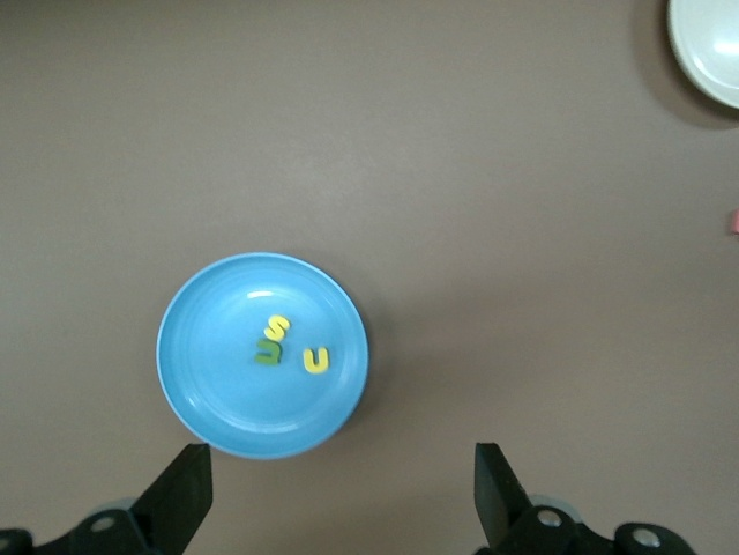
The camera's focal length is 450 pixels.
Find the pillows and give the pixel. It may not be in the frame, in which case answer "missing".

missing

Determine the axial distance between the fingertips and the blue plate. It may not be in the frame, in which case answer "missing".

The fingertips would come level with the blue plate after a forward move of 269 millimeters.

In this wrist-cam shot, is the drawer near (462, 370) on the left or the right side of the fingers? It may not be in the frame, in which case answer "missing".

missing

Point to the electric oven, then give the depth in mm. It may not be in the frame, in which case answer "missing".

missing

